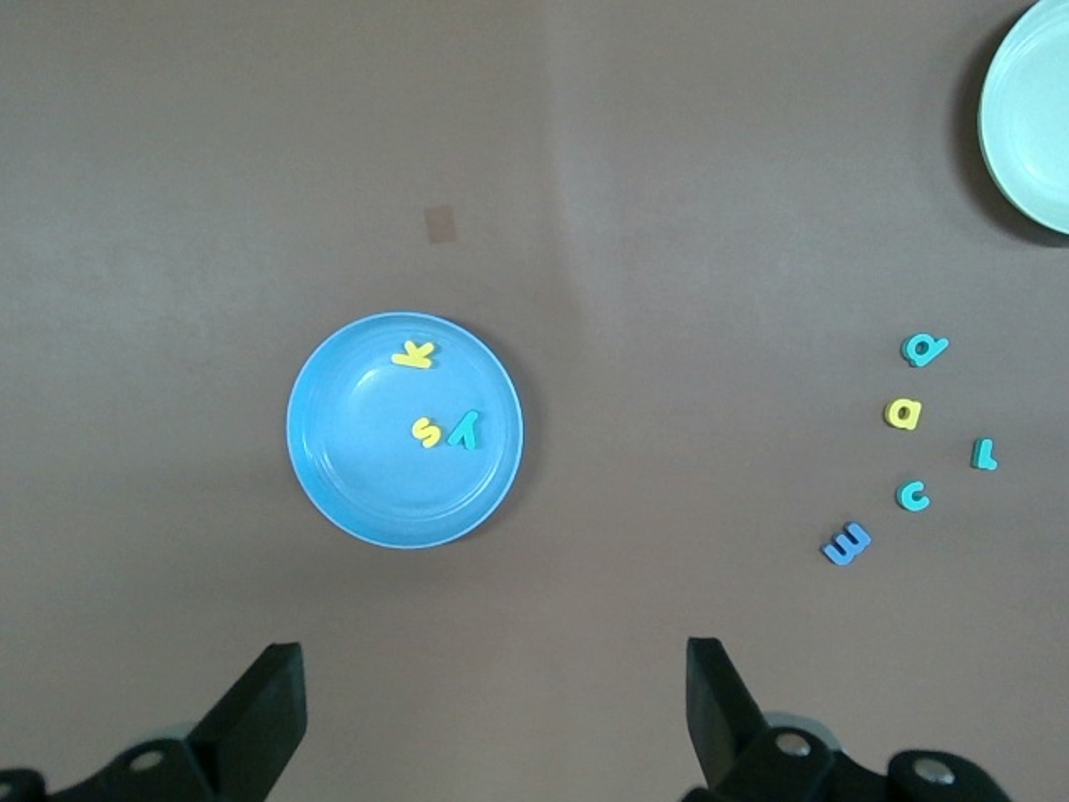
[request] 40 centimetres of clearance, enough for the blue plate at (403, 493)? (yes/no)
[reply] yes
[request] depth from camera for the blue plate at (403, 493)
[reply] about 56.2 centimetres
